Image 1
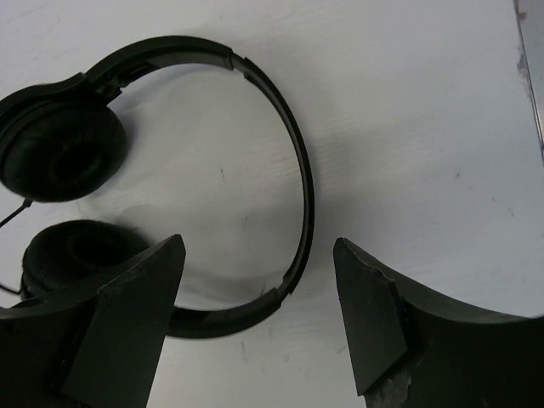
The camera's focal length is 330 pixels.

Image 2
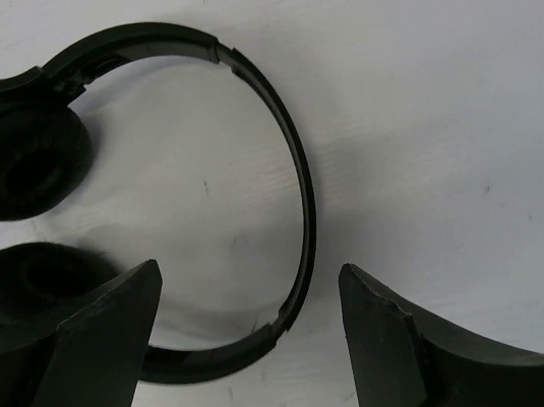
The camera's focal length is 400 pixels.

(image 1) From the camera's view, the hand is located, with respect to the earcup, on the right.
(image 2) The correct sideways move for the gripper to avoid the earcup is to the right.
